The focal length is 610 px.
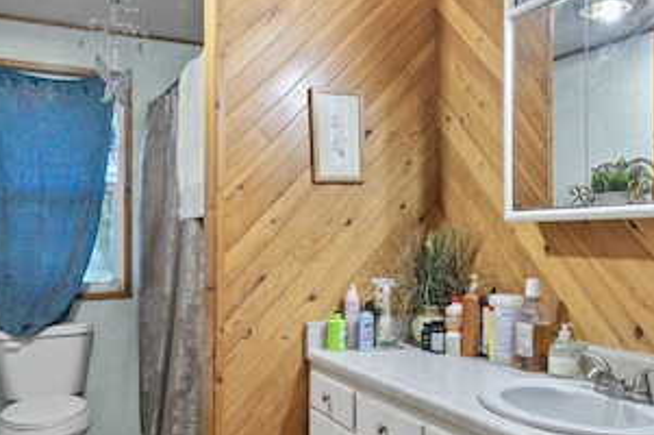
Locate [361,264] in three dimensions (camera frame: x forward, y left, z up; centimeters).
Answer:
(243, -15, -19)

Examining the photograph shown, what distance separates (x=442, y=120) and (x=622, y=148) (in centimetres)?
96

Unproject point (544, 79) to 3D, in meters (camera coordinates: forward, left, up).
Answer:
(1.98, -0.72, 0.45)

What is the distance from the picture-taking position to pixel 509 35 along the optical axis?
2.09 m

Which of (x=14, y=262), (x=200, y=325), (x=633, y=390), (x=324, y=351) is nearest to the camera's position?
(x=633, y=390)

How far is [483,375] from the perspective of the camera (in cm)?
181

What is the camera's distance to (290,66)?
236cm

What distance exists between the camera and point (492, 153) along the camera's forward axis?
2.26 meters

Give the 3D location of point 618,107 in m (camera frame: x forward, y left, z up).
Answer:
(1.72, -0.85, 0.32)

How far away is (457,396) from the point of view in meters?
1.56

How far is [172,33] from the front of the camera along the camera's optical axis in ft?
12.2

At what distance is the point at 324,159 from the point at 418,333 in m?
0.75

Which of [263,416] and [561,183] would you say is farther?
[263,416]

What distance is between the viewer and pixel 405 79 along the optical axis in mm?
2533

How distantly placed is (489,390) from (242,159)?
1.21 meters

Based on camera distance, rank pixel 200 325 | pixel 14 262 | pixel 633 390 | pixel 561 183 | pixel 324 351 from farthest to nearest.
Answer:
pixel 14 262, pixel 200 325, pixel 324 351, pixel 561 183, pixel 633 390

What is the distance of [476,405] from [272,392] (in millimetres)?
1008

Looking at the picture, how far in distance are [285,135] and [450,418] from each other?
1.27 metres

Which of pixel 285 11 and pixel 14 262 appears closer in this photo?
pixel 285 11

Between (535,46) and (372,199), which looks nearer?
(535,46)

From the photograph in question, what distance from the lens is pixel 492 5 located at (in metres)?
2.28

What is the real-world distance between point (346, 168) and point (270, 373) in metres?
0.83

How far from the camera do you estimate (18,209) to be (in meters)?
3.40
